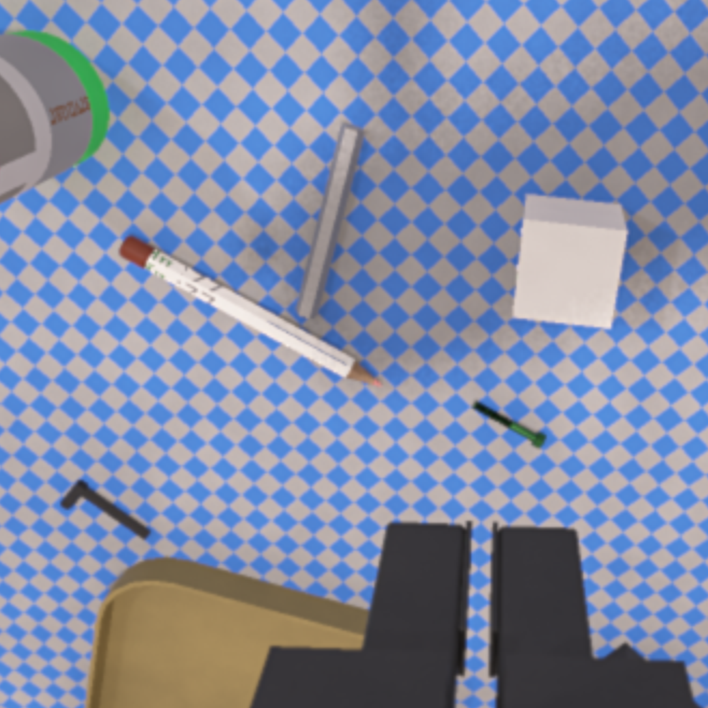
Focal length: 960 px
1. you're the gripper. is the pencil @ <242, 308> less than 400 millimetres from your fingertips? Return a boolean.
true
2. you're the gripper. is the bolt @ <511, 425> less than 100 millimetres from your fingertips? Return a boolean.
false
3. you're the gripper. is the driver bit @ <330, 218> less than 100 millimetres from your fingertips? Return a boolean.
false
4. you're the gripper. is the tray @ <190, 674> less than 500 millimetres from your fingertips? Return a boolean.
true
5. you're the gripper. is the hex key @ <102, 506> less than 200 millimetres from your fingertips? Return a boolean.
false
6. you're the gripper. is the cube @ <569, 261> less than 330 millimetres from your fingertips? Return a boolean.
true
